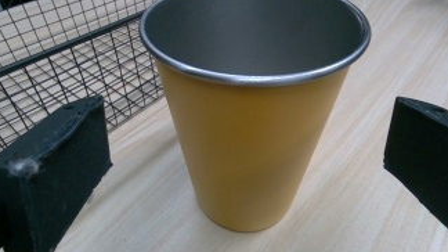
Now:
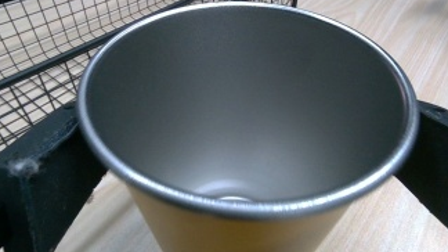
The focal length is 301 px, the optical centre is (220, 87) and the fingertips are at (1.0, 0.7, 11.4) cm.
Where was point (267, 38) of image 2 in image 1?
[271, 4]
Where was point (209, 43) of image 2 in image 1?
[225, 9]
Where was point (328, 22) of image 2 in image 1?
out of view
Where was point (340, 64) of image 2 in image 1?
[327, 20]
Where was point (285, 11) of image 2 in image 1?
out of view
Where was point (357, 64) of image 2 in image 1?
[338, 18]
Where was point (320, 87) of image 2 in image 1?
[312, 42]
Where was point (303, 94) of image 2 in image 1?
[299, 49]
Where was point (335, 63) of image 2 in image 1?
[323, 20]
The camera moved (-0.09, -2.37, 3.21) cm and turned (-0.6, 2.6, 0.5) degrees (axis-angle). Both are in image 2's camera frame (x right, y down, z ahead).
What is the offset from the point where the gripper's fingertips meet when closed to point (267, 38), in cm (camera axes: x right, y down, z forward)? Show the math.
Match in image 1: (271, 4)
Lens distortion: small
Without the rotation = (271, 4) rotated by (0.6, -2.6, -0.5) degrees = (256, 1)
Disparity in y = 1 - 38 = -37 px
Pixels from centre = 1 - 87 = -86 px
Depth = (focal length · move down - pixels from centre · move ahead) / disparity = (301 · (-2.37) - (-86) · 3.21) / (-37) = (-713.37 - (-276.06)) / (-37) = -437.31 / (-37) = 11.8 cm
Right of the camera = (x - centre x) · depth / focal length = (267 - 220) · 11.8 / 301 = 1.8 cm
Down from the camera = (y - centre y) · depth / focal length = (38 - 87) · 11.8 / 301 = -1.9 cm
Offset = (right, down, depth) - fingertips = (1.8, -1.9, 11.8) - (1.0, 0.7, 11.4) = (0.8, -2.6, 0.4) cm
Would closing now pinch that exact spot? no
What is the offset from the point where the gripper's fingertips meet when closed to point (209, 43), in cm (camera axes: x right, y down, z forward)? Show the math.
Match in image 1: (225, 9)
Lens distortion: small
Without the rotation = (225, 9) rotated by (0.6, -2.6, -0.5) degrees = (211, 6)
Disparity in y = 6 - 43 = -37 px
Pixels from centre = 6 - 87 = -81 px
Depth = (focal length · move down - pixels from centre · move ahead) / disparity = (301 · (-2.37) - (-81) · 3.21) / (-37) = (-713.37 - (-260.01)) / (-37) = -453.36 / (-37) = 12.3 cm
Right of the camera = (x - centre x) · depth / focal length = (209 - 220) · 12.3 / 301 = -0.4 cm
Down from the camera = (y - centre y) · depth / focal length = (43 - 87) · 12.3 / 301 = -1.8 cm
Offset = (right, down, depth) - fingertips = (-0.4, -1.8, 12.3) - (1.0, 0.7, 11.4) = (-1.4, -2.5, 0.9) cm
Would closing now pinch that exact spot? no
